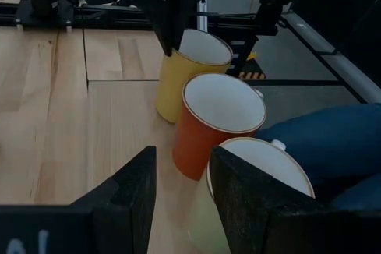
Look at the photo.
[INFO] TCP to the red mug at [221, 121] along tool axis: 150 millimetres
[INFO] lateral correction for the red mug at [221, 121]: Right
